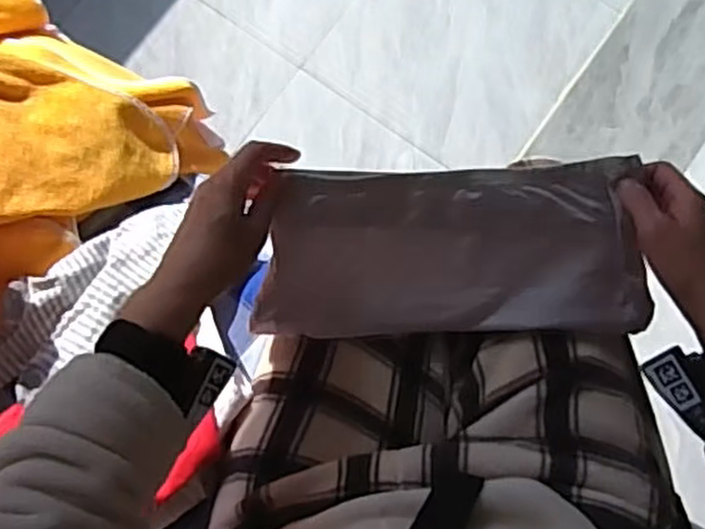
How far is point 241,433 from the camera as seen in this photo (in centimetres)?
64.1

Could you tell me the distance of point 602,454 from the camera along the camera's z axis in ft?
1.862

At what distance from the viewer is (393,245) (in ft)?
1.989

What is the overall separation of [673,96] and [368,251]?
86.7 centimetres

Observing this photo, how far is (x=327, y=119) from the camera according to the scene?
1.287m

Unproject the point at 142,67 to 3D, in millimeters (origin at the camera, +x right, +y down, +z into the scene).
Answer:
(-373, -350, 1332)

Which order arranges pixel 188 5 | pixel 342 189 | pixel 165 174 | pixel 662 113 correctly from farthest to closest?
pixel 188 5 → pixel 662 113 → pixel 165 174 → pixel 342 189

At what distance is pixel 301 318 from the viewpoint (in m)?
0.623

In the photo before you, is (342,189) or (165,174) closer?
(342,189)

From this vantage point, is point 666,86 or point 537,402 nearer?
point 537,402

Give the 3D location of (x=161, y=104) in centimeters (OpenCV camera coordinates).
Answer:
(-20.0, -16.8, 78.5)

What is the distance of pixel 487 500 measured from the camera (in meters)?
0.517

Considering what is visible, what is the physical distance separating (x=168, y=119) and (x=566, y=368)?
478mm

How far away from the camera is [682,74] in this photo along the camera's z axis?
1.242 m

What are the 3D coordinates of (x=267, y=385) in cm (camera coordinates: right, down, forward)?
(-7.3, 10.5, 64.4)

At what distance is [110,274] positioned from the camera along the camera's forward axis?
676 millimetres

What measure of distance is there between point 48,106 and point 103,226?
0.409ft

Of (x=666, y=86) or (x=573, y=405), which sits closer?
(x=573, y=405)

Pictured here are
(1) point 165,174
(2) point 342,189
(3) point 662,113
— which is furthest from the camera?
(3) point 662,113

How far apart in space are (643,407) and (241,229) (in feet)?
1.189

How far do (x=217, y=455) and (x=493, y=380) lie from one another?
0.805ft

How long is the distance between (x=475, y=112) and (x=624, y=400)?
76.8 centimetres

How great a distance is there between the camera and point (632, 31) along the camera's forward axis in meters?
1.264
